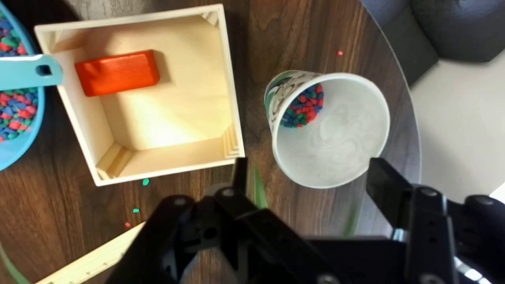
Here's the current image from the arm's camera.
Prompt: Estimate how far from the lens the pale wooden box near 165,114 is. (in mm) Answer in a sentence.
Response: Looking through the camera, the pale wooden box near 165,114 is about 299 mm away.

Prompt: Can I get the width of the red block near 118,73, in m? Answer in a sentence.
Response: Edge to edge, the red block near 118,73 spans 0.030 m.

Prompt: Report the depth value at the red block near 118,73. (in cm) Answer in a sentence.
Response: From the viewpoint of this photo, the red block near 118,73 is 24.9 cm away.

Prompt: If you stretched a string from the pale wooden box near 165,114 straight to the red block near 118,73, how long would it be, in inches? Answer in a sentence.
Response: The vector from the pale wooden box near 165,114 to the red block near 118,73 has a length of 2.5 in.

